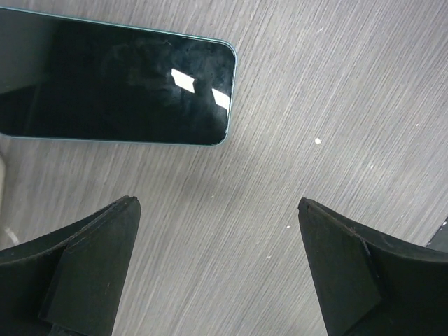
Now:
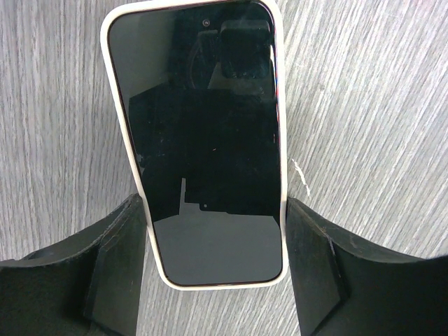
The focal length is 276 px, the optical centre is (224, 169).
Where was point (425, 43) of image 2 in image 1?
[88, 162]
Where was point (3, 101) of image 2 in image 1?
out of view
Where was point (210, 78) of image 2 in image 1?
moved
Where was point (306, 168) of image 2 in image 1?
[17, 232]
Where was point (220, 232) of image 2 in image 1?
out of view
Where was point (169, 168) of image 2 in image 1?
out of view
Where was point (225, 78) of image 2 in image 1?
moved
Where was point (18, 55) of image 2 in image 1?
out of view
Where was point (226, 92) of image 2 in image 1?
moved
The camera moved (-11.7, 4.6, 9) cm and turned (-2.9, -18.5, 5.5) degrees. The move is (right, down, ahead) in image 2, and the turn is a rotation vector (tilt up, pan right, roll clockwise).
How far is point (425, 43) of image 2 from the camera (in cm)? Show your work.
Match in image 1: (88, 162)
Lens distortion: small
Corrected for the turn = (88, 162) rotated by (2.9, 18.5, -5.5) degrees = (186, 157)
Shift in x = 186 - 425 = -239 px
Pixels from centre = 186 - 224 = -38 px
Depth = (focal length * move right - pixels from centre * move ahead) / shift = (276 * (-11.7) - (-38) * 9) / (-239) = (-3229.2 - (-342)) / (-239) = -2887.2 / (-239) = 12.1 cm
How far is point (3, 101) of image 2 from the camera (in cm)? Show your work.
Match in image 1: out of view, so can't triangulate
Depth by eye ≈ 13.6 cm
